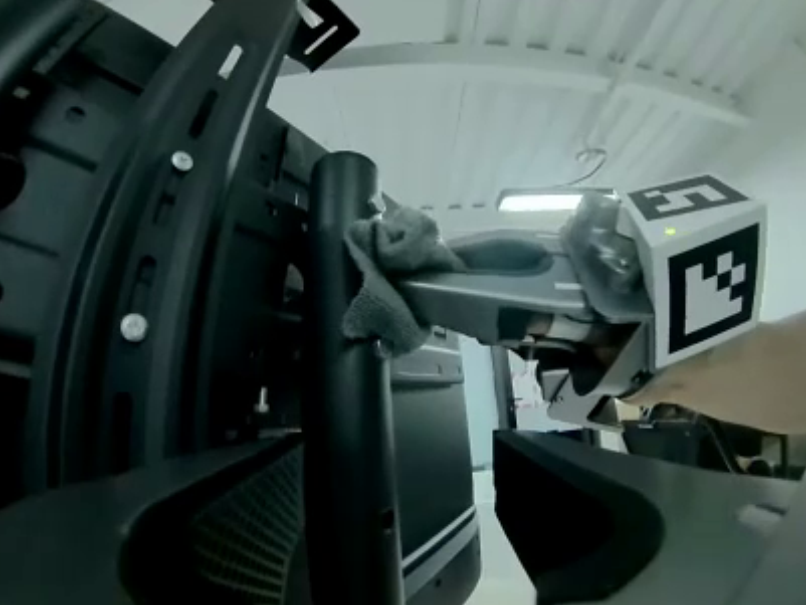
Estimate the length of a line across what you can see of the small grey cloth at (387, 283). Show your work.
Real span ≈ 7.4 cm
Endpoints: (358, 338), (425, 214)
Apparent span = sqrt((425 - 358)^2 + (338 - 214)^2) = 141 px
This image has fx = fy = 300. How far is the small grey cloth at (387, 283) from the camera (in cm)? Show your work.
Depth = focal length * real span / apparent span = 300 * 7.4 / 141 = 15.7 cm
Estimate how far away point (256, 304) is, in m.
0.17
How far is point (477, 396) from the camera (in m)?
2.71
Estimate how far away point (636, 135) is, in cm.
183.0
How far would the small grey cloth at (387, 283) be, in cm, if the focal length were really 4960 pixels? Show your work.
Depth = focal length * real span / apparent span = 4960 * 7.4 / 141 = 260.3 cm
